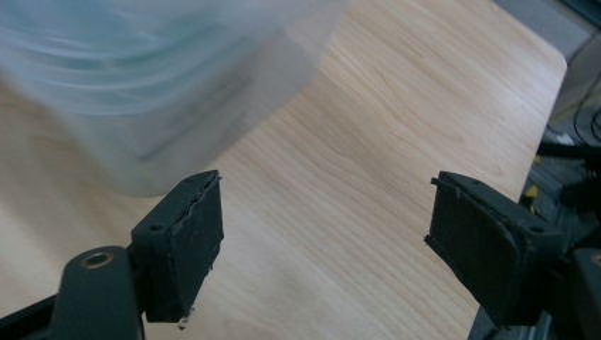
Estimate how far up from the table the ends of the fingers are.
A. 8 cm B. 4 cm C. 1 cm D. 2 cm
A
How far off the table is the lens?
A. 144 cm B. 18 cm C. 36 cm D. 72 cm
B
